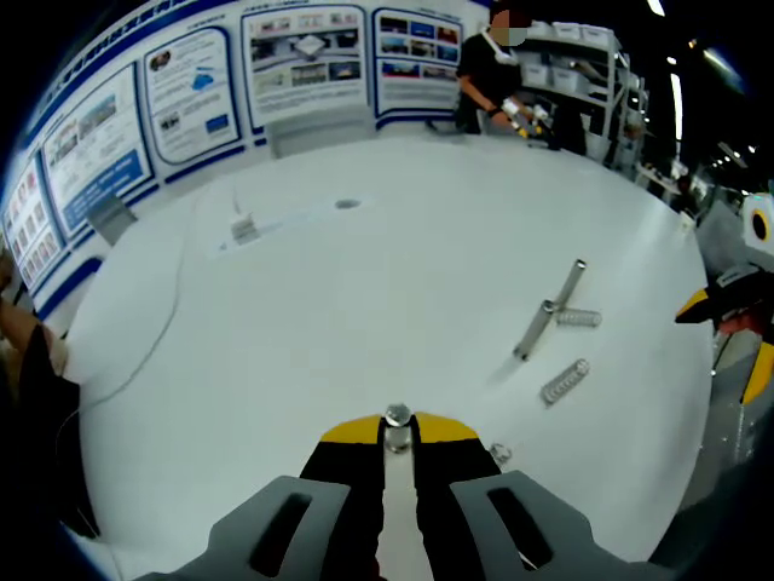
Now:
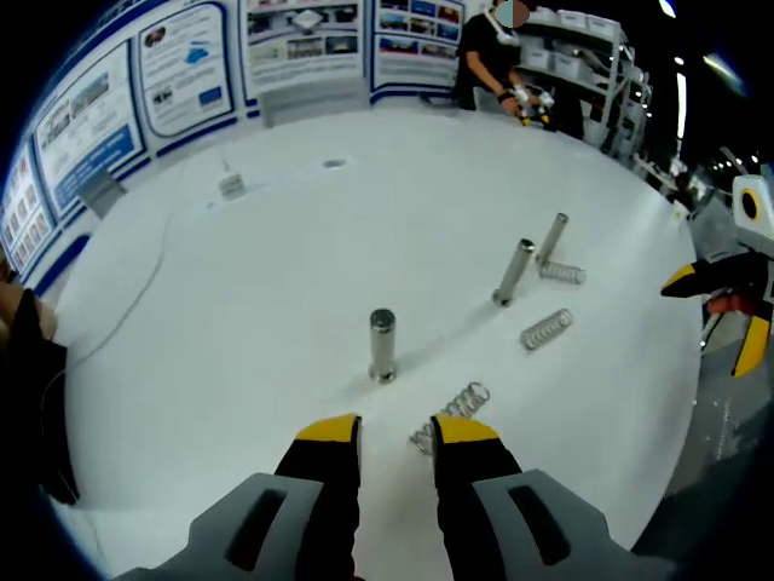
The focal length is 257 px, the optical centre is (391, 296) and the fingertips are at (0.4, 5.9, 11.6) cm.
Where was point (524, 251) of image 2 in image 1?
[546, 312]
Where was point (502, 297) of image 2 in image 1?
[522, 352]
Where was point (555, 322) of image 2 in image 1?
[573, 373]
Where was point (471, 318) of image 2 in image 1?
[492, 377]
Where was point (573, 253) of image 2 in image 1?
[587, 289]
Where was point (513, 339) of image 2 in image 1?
[533, 395]
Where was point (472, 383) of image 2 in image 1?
[495, 444]
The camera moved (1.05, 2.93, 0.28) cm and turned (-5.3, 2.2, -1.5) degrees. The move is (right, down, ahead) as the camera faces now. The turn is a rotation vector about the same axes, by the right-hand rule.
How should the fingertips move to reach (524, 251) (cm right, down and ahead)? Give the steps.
In image 1: (546, 312)
Lens distortion: too large to triangulate
Depth ≈ 15.2 cm
Right of the camera ≈ 8.8 cm
Down from the camera ≈ -3.0 cm
From the fingertips = (right, down, depth) − fingertips = (8.8, -3.0, 15.2) − (0.4, 5.9, 11.6) = (8.4, -8.9, 3.6) cm
Between the fingers? no
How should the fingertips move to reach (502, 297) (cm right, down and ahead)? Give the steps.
In image 1: (522, 352)
Lens distortion: too large to triangulate
Depth ≈ 18.6 cm
Right of the camera ≈ 8.6 cm
Down from the camera ≈ 0.1 cm
From the fingertips = (right, down, depth) − fingertips = (8.6, 0.1, 18.6) − (0.4, 5.9, 11.6) = (8.2, -5.8, 7.0) cm
Between the fingers? no
